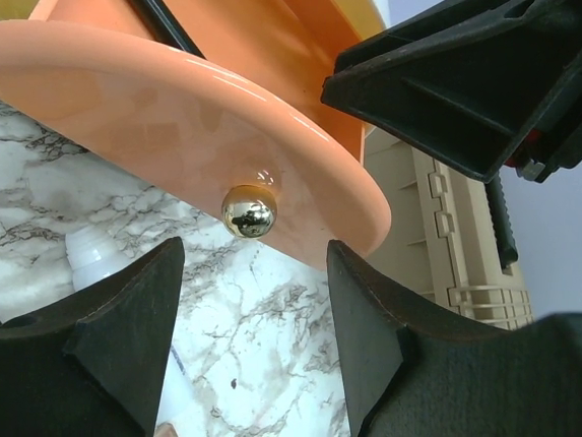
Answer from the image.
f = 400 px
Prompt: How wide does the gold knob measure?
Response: Just about 0.9 inches.

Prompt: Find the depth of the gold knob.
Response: Its depth is about 6.2 inches.

